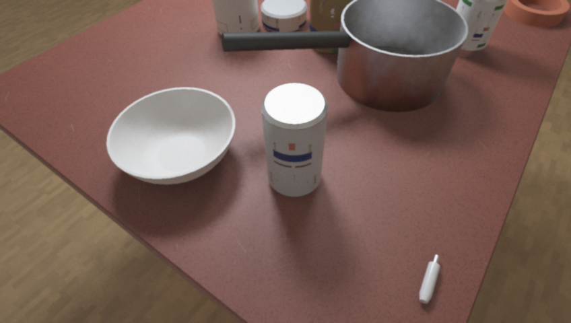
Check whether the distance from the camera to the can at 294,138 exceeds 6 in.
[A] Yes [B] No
A
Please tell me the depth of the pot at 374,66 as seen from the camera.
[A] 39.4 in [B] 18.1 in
B
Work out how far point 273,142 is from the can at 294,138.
1.0 in.
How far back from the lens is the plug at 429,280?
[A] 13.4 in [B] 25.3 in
A
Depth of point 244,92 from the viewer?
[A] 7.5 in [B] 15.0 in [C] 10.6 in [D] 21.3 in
D
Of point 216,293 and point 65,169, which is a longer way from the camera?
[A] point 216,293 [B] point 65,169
B
